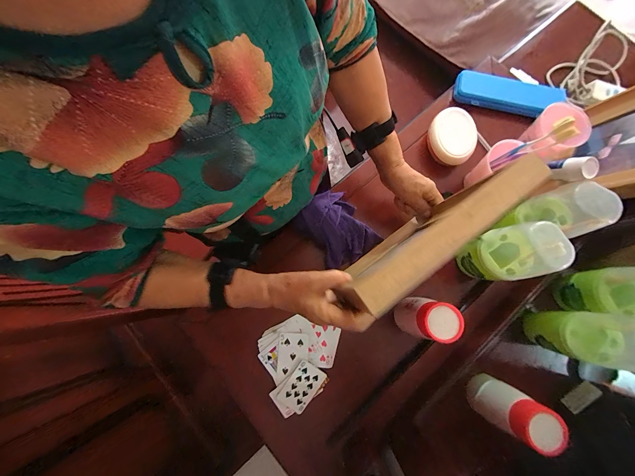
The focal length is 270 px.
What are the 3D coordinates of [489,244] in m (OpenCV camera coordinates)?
(0.291, 0.011, 0.453)

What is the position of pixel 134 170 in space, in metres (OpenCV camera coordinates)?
(-0.148, -0.054, 0.216)

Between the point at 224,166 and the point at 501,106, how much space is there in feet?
2.194

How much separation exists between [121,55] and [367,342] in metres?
0.564

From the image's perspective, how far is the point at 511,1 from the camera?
39.45 inches

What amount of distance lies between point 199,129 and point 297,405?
0.493m

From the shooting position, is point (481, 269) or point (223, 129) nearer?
point (223, 129)

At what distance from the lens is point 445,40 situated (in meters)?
1.226

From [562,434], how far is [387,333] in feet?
0.914

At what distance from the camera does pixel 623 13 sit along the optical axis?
34.48 inches

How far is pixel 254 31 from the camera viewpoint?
210 mm

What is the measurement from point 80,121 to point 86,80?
2.9cm

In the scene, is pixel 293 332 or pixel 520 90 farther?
pixel 520 90

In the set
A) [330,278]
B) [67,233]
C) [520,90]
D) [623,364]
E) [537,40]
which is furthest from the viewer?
[537,40]

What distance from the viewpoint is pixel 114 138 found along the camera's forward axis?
0.629 ft

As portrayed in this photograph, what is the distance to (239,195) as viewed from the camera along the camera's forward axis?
11.68 inches

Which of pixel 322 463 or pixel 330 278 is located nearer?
pixel 330 278

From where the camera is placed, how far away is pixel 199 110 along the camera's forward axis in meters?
0.212

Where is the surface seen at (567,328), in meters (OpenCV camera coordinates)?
(0.405, 0.147, 0.434)

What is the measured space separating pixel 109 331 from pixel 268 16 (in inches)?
34.31

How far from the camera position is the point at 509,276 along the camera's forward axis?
0.446m

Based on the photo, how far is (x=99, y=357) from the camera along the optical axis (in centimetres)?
67.5

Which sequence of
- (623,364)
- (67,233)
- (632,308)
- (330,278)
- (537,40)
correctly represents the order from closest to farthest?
(67,233), (330,278), (623,364), (632,308), (537,40)
